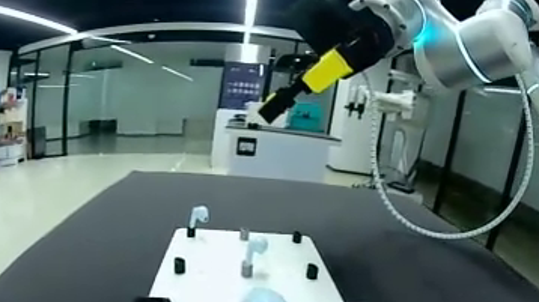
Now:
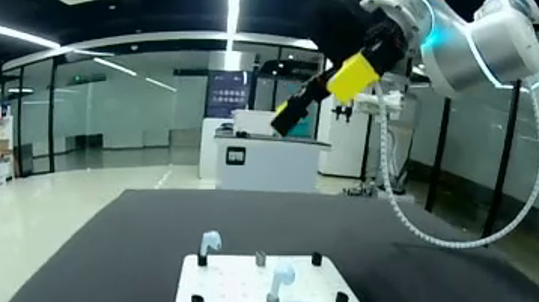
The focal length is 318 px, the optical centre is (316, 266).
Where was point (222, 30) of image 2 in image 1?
[239, 23]
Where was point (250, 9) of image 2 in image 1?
[268, 4]
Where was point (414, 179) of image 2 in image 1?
[424, 179]
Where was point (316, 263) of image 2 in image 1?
[296, 241]
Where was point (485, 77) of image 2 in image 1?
[473, 74]
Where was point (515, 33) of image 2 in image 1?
[501, 31]
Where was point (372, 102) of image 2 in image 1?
[386, 101]
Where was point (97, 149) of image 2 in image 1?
[110, 134]
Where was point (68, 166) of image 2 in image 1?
[81, 149]
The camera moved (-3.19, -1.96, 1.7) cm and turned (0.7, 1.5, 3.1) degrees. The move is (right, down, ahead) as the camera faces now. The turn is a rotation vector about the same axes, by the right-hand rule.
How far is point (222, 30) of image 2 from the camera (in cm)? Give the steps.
Same point in image 1: (239, 23)
Lens distortion: too large to triangulate
Estimated depth ≈ 375.3 cm
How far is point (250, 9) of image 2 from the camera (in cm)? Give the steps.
Same point in image 1: (268, 4)
Lens distortion: too large to triangulate
Estimated depth ≈ 328.2 cm
